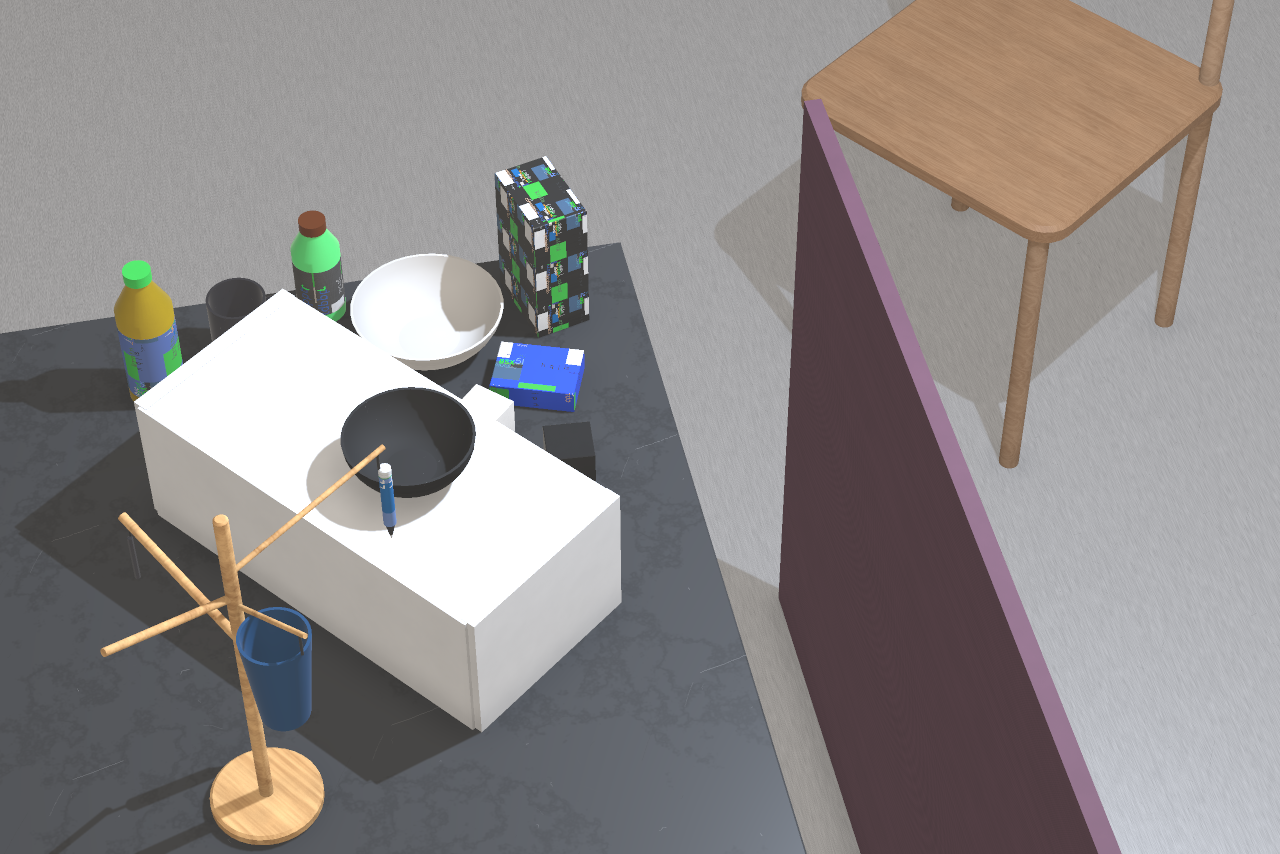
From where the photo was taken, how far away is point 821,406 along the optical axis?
3297 mm

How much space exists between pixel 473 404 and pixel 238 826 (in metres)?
0.559

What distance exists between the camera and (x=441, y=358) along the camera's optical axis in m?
3.012

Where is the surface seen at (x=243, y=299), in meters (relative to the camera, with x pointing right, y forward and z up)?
(-0.438, 3.078, 0.141)

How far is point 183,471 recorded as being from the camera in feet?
9.271

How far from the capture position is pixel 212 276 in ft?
13.787

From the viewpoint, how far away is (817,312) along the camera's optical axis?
3.237 meters

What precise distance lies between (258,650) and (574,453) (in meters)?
0.551

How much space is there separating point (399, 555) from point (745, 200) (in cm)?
175.2

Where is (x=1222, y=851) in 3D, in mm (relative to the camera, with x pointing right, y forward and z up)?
(728, 3483, -530)

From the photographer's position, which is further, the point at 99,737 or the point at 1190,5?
the point at 1190,5

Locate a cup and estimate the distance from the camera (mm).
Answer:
[278, 667], 2407 mm

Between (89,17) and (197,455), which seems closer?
(197,455)

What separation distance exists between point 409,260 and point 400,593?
0.574m

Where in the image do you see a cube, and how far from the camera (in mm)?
(572, 446), 2925 mm

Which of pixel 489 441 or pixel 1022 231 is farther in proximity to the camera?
pixel 1022 231

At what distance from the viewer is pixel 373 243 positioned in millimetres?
4251

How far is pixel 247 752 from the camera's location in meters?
2.699

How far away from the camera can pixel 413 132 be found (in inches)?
174.34
